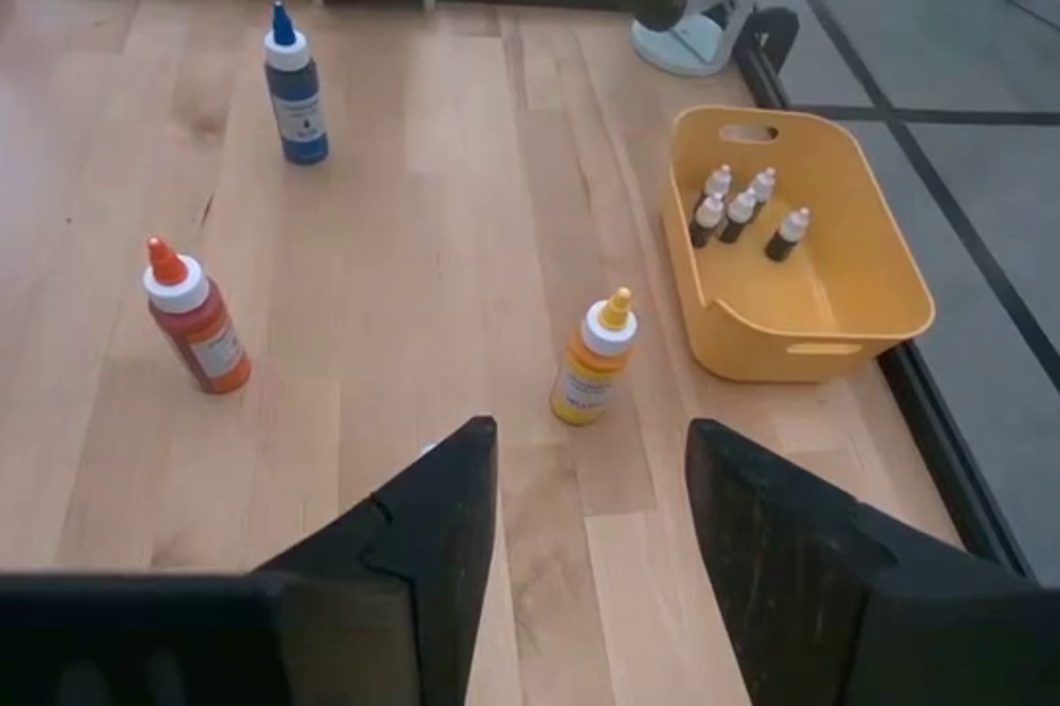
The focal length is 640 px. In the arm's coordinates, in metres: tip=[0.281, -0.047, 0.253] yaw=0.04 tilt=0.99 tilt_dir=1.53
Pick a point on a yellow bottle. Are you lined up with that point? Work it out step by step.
Yellow bottle: pixel (596, 358)
Spot straight below the gripper: (486, 683)
Error right in the image: about 0.047 m
Error up in the image: about 0.147 m
Image right, in the arm's axes = (cos(yaw), sin(yaw)) = (cos(0.04), sin(0.04)) = (0.999, 0.040)
Image up, in the arm's axes = (-sin(yaw), cos(yaw)) = (-0.040, 0.999)
Move = error right * image right + error up * image up = 0.047 * (0.999, 0.040) + 0.147 * (-0.040, 0.999) = (0.041, 0.149) m
Goal = tip + move = (0.281, -0.047) + (0.041, 0.149) = (0.322, 0.102) m
Length of the move = sqrt(0.041^2 + 0.149^2) = 0.155 m
Lined up (within 0.02 m)? 0.155 >= 0.02, so no
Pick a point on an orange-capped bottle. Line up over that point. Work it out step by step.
Orange-capped bottle: pixel (185, 299)
Spot straight below the gripper: (486, 683)
Error right in the image: about -0.164 m
Error up in the image: about 0.153 m
Image right, in the arm's axes = (cos(yaw), sin(yaw)) = (cos(0.04), sin(0.04)) = (0.999, 0.040)
Image up, in the arm's axes = (-sin(yaw), cos(yaw)) = (-0.040, 0.999)
Move = error right * image right + error up * image up = -0.164 * (0.999, 0.040) + 0.153 * (-0.040, 0.999) = (-0.170, 0.146) m
Goal = tip + move = (0.281, -0.047) + (-0.170, 0.146) = (0.111, 0.099) m
Length of the move = sqrt((-0.170)^2 + 0.146^2) = 0.224 m
Lined up already (within 0.02 m)? 0.224 >= 0.02, so no
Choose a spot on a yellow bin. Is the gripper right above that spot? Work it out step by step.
Yellow bin: pixel (862, 301)
Spot straight below the gripper: (486, 683)
Error right in the image: about 0.252 m
Error up in the image: about 0.242 m
Image right, in the arm's axes = (cos(yaw), sin(yaw)) = (cos(0.04), sin(0.04)) = (0.999, 0.040)
Image up, in the arm's axes = (-sin(yaw), cos(yaw)) = (-0.040, 0.999)
Move = error right * image right + error up * image up = 0.252 * (0.999, 0.040) + 0.242 * (-0.040, 0.999) = (0.242, 0.252) m
Goal = tip + move = (0.281, -0.047) + (0.242, 0.252) = (0.523, 0.205) m
Length of the move = sqrt(0.242^2 + 0.252^2) = 0.349 m
Lined up (within 0.02 m)? 0.349 >= 0.02, so no
